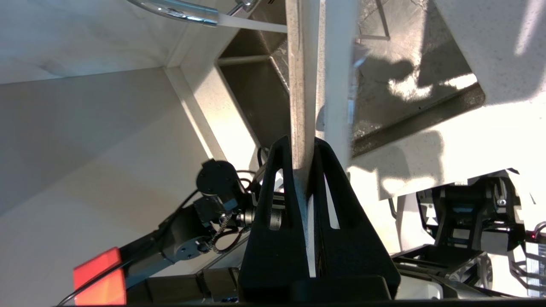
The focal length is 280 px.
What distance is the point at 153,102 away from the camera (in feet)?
2.887

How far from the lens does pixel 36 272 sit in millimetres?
551

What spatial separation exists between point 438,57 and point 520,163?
31.6 centimetres

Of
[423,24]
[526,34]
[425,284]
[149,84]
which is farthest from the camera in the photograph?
[149,84]

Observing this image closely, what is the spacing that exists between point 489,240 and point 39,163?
1458 mm

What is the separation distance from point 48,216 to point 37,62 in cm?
39.2

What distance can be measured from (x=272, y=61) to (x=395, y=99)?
504 millimetres

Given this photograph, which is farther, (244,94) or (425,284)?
(244,94)

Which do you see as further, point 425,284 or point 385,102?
point 385,102

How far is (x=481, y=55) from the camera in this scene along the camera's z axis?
1.261 feet

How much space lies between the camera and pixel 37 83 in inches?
26.57

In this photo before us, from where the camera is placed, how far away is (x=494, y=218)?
3.373ft

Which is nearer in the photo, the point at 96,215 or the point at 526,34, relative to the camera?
the point at 526,34

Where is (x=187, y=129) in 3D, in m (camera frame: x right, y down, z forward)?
(-0.284, -0.081, 0.920)

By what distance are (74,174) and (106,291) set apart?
0.391m

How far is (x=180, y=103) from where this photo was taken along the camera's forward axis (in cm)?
94.4

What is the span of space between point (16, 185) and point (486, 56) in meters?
0.881

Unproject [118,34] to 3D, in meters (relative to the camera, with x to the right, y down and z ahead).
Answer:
(-0.419, -0.326, 0.752)

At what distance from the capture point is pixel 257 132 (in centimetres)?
89.9

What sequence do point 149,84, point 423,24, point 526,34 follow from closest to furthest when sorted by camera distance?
point 526,34 < point 423,24 < point 149,84

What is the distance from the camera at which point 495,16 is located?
0.371m

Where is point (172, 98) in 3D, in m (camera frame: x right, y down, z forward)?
(-0.337, -0.189, 0.934)

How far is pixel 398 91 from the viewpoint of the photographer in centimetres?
68.1
